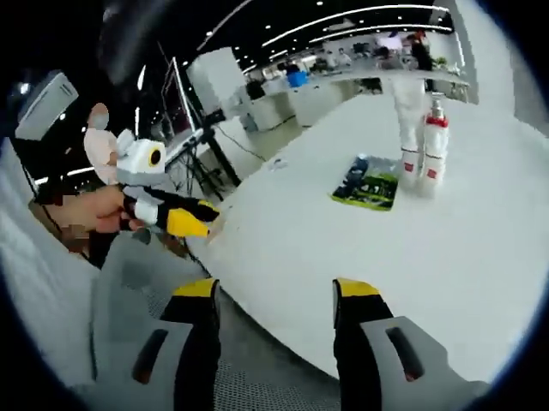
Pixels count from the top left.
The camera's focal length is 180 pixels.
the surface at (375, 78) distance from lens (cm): 166.1
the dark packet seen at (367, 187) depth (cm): 30.4
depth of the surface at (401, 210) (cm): 23.7
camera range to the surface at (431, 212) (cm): 20.4
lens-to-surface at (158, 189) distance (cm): 23.5
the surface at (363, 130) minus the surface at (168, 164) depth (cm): 7.6
